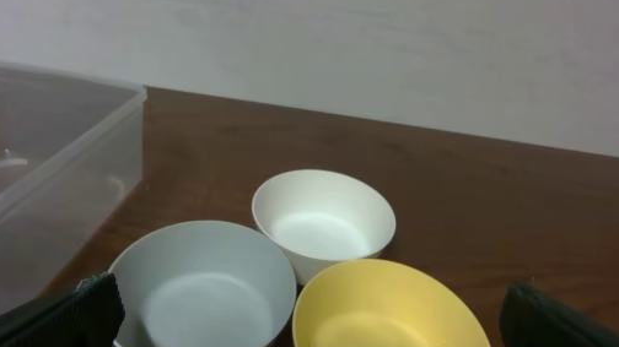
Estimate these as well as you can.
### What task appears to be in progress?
Possibly sorting or stacking bowls

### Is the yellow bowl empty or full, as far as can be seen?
Empty

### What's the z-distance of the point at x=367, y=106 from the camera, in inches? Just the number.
23.7

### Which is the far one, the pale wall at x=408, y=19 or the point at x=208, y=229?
pale wall at x=408, y=19

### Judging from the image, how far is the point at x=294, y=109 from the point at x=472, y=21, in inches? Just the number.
10.9

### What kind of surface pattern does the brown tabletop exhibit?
The tabletop has a dark wood-grain pattern.

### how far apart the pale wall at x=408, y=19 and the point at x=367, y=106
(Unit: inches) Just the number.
5.3

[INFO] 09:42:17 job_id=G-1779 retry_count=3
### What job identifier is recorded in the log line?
G-1779

